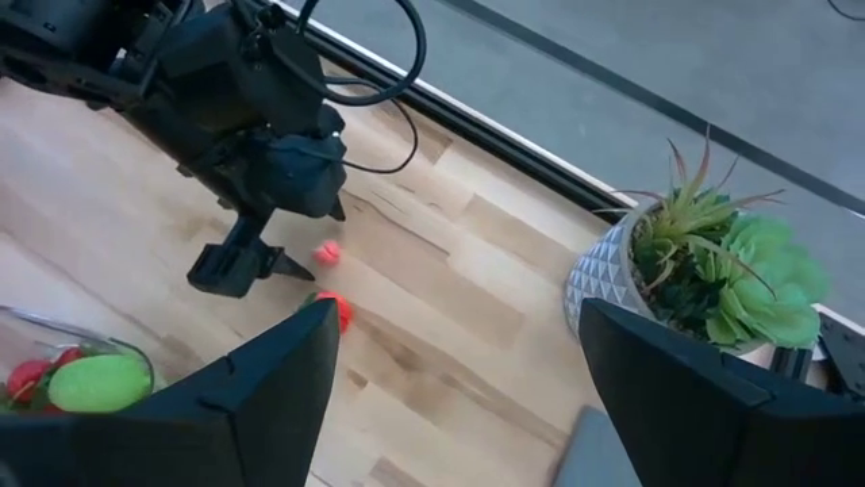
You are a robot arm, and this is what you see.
Input: How big is the sideways gap from the hand to the red fruit seen at (29,372), and which way? Reply in plain English.
Output: Should be 0.330 m left.
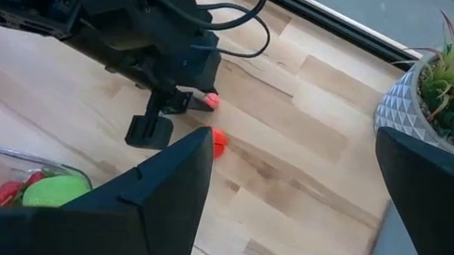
Input: How big is the sideways gap from the hand to the red fruit seen at (6,195), and which way? Reply in plain English.
Output: Should be 0.321 m left.
